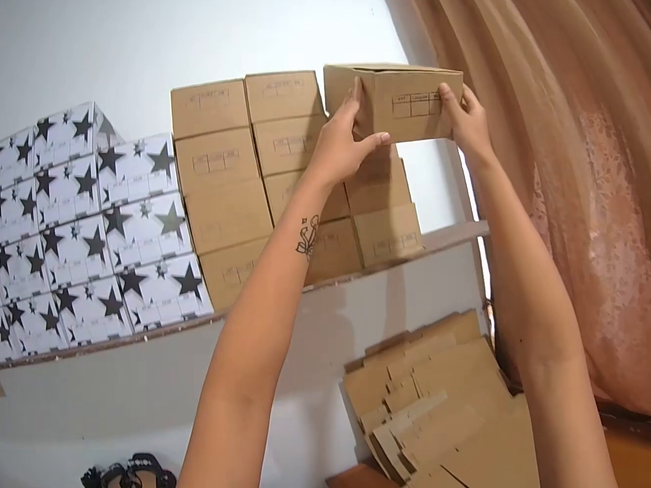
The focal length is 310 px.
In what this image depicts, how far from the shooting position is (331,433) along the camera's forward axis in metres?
0.829

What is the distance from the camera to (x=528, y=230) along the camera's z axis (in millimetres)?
257

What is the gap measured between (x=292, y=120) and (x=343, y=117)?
0.668ft

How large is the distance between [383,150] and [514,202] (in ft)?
1.151

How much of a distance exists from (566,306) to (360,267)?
1.264ft

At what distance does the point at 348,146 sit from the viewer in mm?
330

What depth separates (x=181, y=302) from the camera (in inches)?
17.95

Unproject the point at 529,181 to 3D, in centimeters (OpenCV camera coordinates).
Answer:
(55.6, -16.6, 68.7)

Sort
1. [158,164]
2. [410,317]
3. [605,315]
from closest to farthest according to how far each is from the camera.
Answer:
[158,164] < [605,315] < [410,317]

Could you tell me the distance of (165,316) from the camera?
1.464 ft

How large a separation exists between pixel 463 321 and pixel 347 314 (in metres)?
0.421

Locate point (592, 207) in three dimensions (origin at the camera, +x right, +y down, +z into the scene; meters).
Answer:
(0.610, -0.075, 0.499)

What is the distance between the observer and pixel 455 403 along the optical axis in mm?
794

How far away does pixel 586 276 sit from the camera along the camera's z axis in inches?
21.27

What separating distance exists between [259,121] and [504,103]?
647 millimetres

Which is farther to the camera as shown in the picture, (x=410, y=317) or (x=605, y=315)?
(x=410, y=317)

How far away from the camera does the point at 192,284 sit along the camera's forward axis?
46.3 cm

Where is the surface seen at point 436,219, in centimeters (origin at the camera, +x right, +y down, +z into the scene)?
(36.6, -7.9, 96.3)

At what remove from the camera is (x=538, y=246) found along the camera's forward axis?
0.246 m

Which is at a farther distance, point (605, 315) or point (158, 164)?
point (605, 315)

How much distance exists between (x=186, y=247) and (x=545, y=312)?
48.7 centimetres

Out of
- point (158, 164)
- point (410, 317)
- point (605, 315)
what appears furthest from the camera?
point (410, 317)
